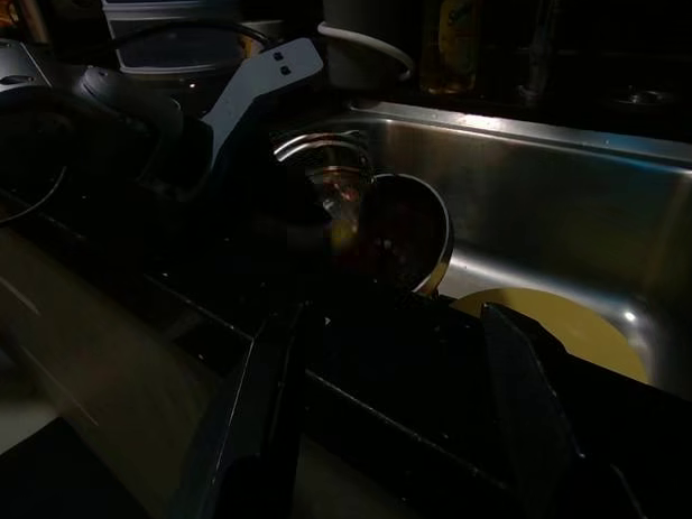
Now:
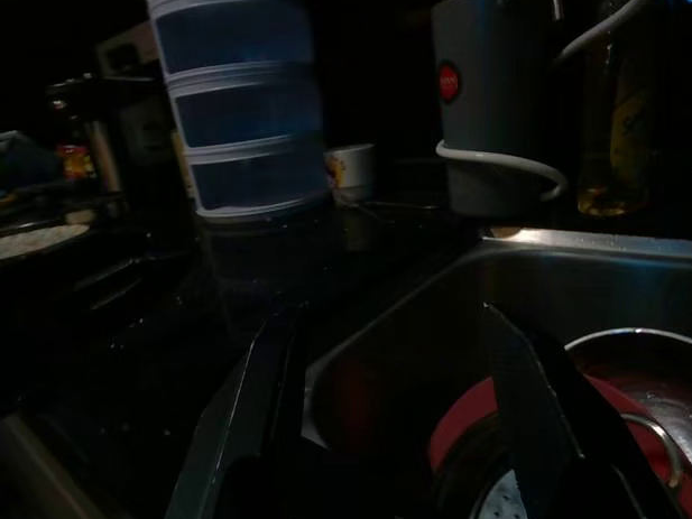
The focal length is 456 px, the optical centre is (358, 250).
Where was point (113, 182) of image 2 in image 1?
[41, 33]
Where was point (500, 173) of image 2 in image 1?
[363, 51]
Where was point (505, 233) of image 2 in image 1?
[366, 105]
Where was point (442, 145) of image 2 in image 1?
[323, 24]
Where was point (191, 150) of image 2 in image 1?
[109, 6]
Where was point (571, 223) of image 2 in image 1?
[414, 99]
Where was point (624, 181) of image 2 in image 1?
[452, 66]
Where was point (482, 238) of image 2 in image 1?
[350, 108]
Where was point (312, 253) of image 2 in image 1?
[203, 104]
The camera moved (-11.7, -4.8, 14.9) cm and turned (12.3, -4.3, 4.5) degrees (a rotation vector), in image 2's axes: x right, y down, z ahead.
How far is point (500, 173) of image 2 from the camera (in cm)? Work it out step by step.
Same point in image 1: (363, 51)
Lens distortion: small
With the camera's turn undone = (363, 51) rotated by (-12.3, 4.3, -4.5) degrees = (385, 158)
Shift in x = 385 - 500 = -115 px
Pixels from centre = 385 - 358 = 27 px
Depth = (focal length * move right - pixels from centre * move ahead) / shift = (456 * (-11.7) - 27 * 14.9) / (-115) = (-5335.2 - 402.3) / (-115) = -5737.5 / (-115) = 49.9 cm
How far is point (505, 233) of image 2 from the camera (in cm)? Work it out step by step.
Same point in image 1: (366, 105)
Lens distortion: small
With the camera's turn undone = (366, 105) rotated by (-12.3, 4.3, -4.5) degrees = (392, 206)
Shift in x = 392 - 505 = -113 px
Pixels from centre = 392 - 358 = 34 px
Depth = (focal length * move right - pixels from centre * move ahead) / shift = (456 * (-11.7) - 34 * 14.9) / (-113) = (-5335.2 - 506.6) / (-113) = -5841.8 / (-113) = 51.7 cm
